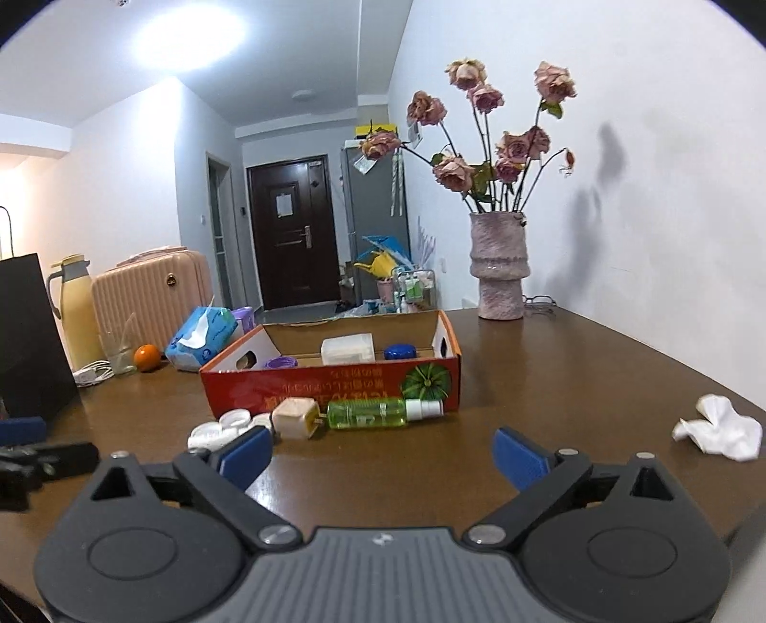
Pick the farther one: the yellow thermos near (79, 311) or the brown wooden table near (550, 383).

The yellow thermos sits farther back.

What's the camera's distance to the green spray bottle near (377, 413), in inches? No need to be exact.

15 inches.

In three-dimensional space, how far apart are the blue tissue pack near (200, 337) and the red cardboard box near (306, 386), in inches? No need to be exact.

Just about 13 inches.

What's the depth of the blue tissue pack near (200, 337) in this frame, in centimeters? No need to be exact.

Roughly 60 centimeters from the viewpoint.

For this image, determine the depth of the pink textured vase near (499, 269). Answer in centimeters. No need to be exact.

The depth is 72 centimeters.

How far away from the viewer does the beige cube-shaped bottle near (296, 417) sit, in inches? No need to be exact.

Around 15 inches.

